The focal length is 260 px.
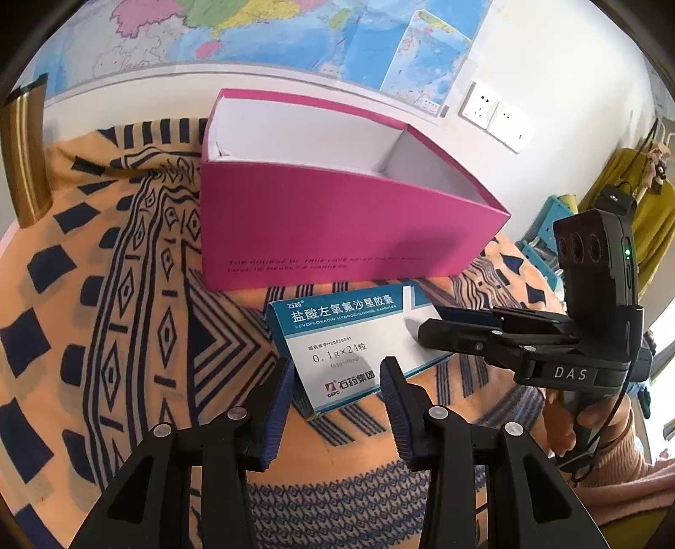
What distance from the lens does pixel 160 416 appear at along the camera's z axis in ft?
0.375

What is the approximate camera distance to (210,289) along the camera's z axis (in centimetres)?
18.0

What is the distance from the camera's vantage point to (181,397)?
128 mm

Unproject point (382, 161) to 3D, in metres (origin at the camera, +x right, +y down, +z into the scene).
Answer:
(0.074, -0.231, 0.396)

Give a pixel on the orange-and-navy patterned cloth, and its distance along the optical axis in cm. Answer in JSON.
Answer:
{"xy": [126, 295], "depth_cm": 15.0}

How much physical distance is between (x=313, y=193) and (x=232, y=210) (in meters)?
0.048

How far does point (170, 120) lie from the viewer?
24.0 cm

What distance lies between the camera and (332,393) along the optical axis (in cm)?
12.1

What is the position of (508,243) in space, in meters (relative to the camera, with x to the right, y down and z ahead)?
(0.355, -0.113, 0.451)

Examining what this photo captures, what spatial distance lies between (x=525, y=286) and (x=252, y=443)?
460 millimetres

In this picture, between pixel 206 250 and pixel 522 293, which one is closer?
pixel 206 250

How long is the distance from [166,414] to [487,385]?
0.837 feet

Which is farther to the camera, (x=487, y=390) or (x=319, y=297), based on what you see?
(x=487, y=390)

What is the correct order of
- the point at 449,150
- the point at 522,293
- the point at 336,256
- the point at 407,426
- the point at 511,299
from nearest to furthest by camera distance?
the point at 407,426, the point at 336,256, the point at 511,299, the point at 522,293, the point at 449,150

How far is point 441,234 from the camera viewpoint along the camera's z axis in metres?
0.218

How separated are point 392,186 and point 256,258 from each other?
0.339ft

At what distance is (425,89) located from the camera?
1.075 feet

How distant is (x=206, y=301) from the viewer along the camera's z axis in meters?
0.173
